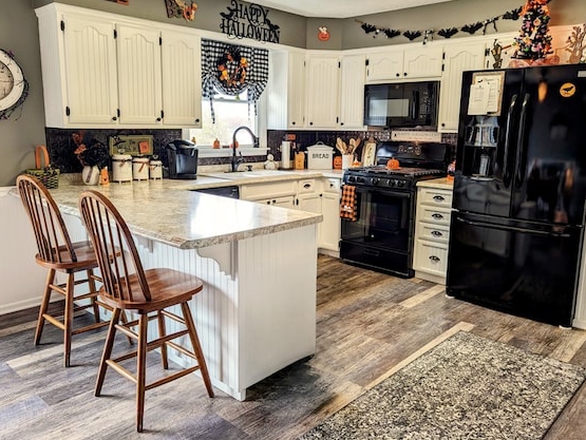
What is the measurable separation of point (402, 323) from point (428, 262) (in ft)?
3.21

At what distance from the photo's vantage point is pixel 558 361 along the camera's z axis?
2.83 meters

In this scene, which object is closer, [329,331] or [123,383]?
[123,383]

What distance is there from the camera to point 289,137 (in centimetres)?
513

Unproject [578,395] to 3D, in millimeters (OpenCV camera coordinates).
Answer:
(1484, 911, 2472)

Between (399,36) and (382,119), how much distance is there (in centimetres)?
81

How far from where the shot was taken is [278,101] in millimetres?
4896

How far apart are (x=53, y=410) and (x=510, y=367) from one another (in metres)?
2.43

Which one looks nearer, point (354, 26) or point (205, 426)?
point (205, 426)

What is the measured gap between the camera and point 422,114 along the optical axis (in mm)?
4388

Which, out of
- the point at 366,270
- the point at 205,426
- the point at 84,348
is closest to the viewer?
the point at 205,426

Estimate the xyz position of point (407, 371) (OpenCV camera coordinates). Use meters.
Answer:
(0.64, 0.85, 2.67)

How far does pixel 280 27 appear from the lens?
466 cm

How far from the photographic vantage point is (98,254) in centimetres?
215

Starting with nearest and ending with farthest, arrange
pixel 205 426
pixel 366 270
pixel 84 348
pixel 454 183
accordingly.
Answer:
pixel 205 426
pixel 84 348
pixel 454 183
pixel 366 270

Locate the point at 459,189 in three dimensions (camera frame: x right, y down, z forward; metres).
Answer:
(1.30, -0.24, 3.67)

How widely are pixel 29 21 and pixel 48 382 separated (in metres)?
2.41

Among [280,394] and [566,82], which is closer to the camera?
[280,394]

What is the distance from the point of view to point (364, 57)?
15.6 ft

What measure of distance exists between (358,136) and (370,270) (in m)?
1.52

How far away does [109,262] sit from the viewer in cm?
214

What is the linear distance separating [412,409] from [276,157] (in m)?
3.29

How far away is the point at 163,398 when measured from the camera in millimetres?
2397
